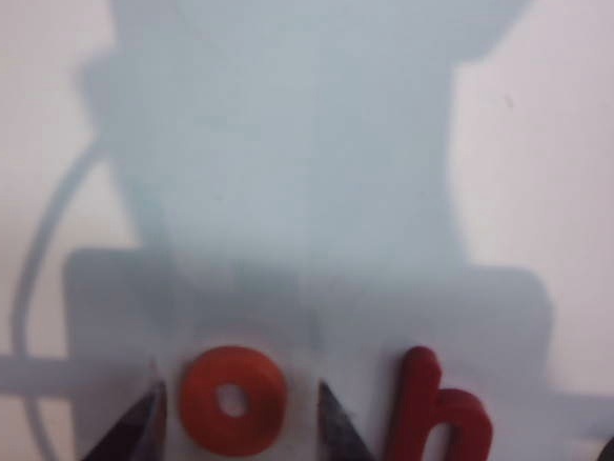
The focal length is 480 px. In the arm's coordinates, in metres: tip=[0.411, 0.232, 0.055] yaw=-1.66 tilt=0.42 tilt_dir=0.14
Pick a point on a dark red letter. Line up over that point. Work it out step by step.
Dark red letter: at (426, 405)
Where the gripper would land: (248, 369)
Gap right in the picture ≈ 0.038 m
Gap up in the picture ≈ -0.005 m
Picture right, in the arm's axes = (cos(yaw), sin(yaw)) = (cos(-1.66), sin(-1.66)) = (-0.089, -0.996)
Picture up, in the arm's axes = (-sin(yaw), cos(yaw)) = (0.996, -0.089)
Move = gap right · picture right + gap up · picture up = 0.038 · (-0.089, -0.996) + (-0.005) · (0.996, -0.089) = (-0.008, -0.037) m
Target = tip + move = (0.411, 0.232) + (-0.008, -0.037) = (0.403, 0.195) m
Length of the move = √((-0.008)² + (-0.037)²) = 0.038 m
Already lined up (within 0.02 m)? 0.038 ≥ 0.02, so no
